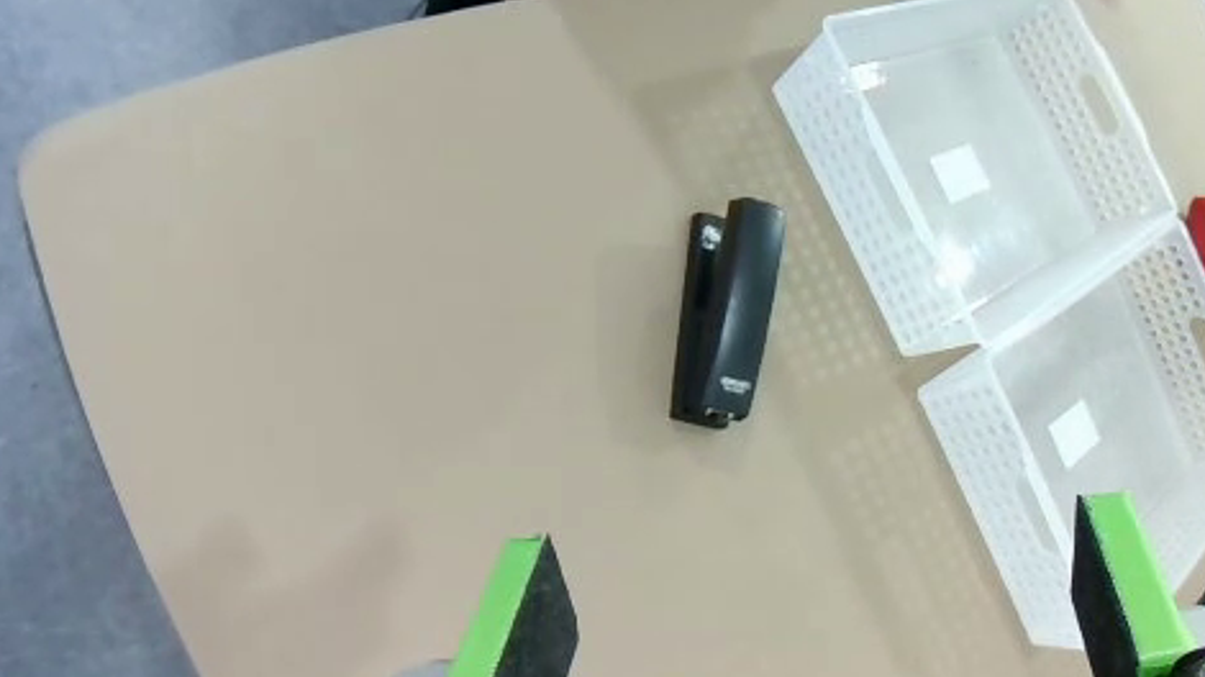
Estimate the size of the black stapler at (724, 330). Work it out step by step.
Actual span ≈ 11.8 cm
Edges: (714, 427), (740, 198)
Span in pixels = √((740 − 714)² + (427 − 198)²) = 230 px
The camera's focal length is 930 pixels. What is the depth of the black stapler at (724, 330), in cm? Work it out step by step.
Depth = focal length × actual span ÷ span in pixels = 930 × 11.8 ÷ 230 = 47.7 cm
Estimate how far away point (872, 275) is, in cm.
57.2
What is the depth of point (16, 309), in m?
1.005
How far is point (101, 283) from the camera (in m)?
0.345
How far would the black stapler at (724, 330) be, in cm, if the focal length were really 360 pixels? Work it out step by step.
Depth = focal length × actual span ÷ span in pixels = 360 × 11.8 ÷ 230 = 18.5 cm
